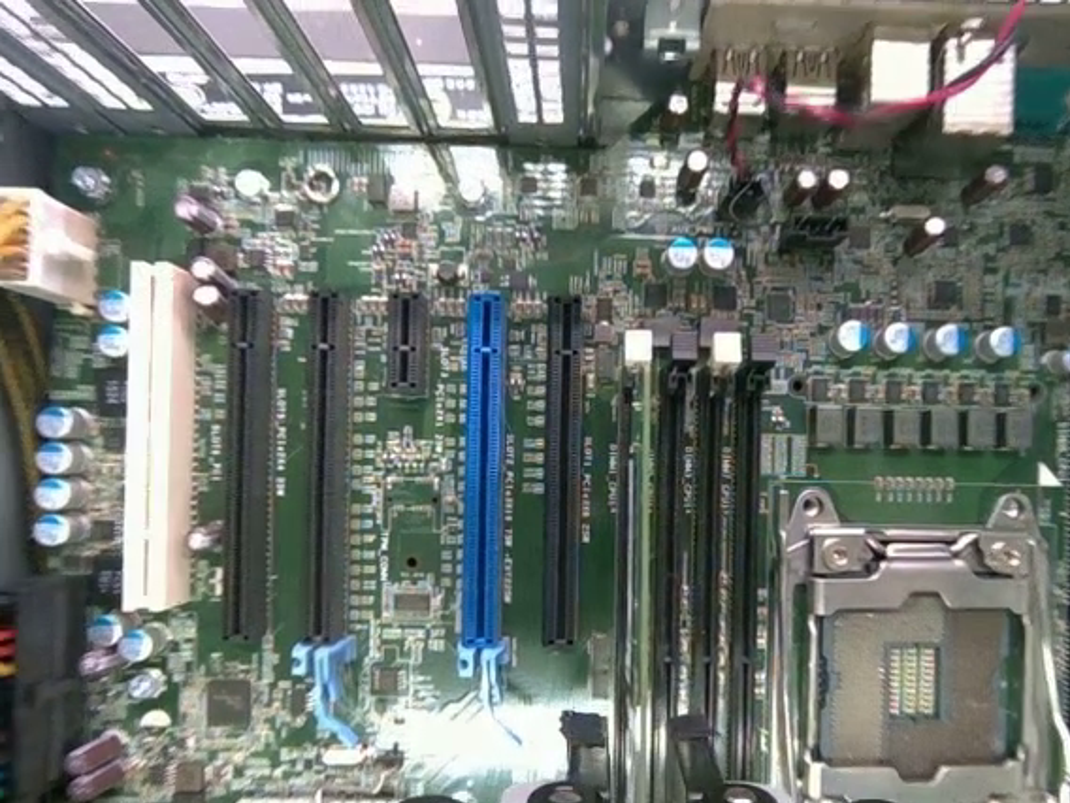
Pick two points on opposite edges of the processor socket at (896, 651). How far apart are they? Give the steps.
Real span ≈ 7.7 cm
Opposite edges: (773, 651), (1050, 651)
Span in the image = 1050 − 773 = 277 px
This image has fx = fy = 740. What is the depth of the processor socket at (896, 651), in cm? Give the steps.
Distance = focal length × real span ÷ span in the image = 740 × 7.7 ÷ 277 = 20.6 cm
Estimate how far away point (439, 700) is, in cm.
19.8
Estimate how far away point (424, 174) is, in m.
0.200
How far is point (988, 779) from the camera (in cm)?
19.9
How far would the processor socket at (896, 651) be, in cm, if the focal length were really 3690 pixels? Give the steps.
Distance = focal length × real span ÷ span in the image = 3690 × 7.7 ÷ 277 = 102.6 cm
